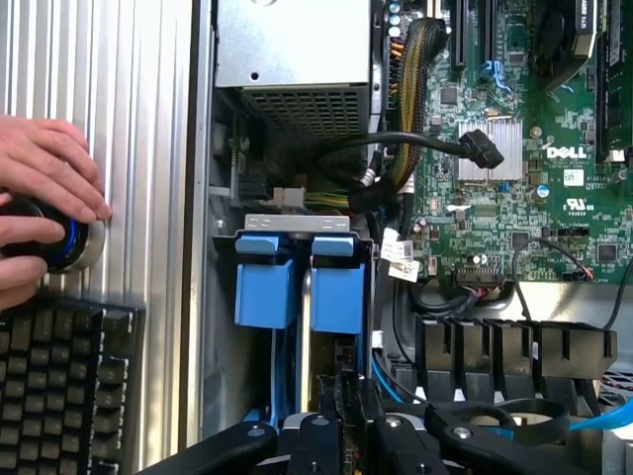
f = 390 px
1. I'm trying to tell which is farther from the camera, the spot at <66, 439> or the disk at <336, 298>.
the spot at <66, 439>
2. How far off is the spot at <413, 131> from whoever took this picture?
about 21.6 centimeters
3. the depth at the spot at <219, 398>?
about 18.8 centimeters
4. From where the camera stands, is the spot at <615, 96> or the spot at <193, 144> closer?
the spot at <193, 144>
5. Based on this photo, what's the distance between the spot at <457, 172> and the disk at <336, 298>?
about 17.6 centimeters
